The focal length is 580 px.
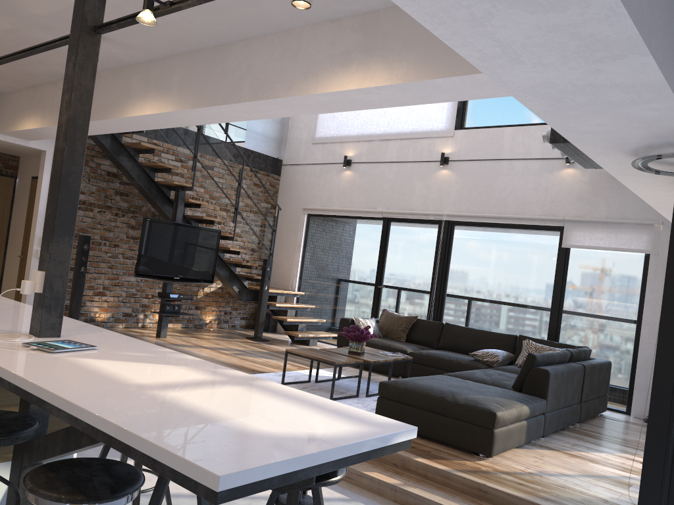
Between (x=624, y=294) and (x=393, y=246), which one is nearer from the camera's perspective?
(x=624, y=294)

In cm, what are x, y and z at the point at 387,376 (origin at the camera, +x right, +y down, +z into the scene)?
(60, 136, 692)

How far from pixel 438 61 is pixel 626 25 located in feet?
4.22

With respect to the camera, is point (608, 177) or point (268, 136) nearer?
point (608, 177)

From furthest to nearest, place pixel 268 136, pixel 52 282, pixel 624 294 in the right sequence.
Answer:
pixel 268 136, pixel 624 294, pixel 52 282

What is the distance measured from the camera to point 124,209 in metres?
7.91

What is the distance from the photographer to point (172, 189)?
307 inches

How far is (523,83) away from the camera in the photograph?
2446mm

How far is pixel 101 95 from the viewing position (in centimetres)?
518

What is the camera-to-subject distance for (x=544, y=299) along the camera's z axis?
7.16m

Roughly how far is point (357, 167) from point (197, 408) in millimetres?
7591

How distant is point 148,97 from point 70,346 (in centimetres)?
284

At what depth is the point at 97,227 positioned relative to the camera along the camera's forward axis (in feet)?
25.1

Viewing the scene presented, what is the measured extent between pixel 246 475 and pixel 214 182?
22.5ft

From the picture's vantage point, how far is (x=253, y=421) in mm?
1706

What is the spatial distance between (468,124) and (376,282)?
2.60 m

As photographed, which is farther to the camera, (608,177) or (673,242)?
(608,177)

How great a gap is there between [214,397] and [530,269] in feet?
19.9

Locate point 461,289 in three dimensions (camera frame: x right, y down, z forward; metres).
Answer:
(1.68, 0.38, 7.86)

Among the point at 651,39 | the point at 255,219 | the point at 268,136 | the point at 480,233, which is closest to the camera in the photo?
the point at 651,39

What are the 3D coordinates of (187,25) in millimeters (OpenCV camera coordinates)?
(-1000, -1574, 3897)

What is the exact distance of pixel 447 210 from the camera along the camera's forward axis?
8014 millimetres

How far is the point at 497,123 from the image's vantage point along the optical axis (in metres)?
7.74
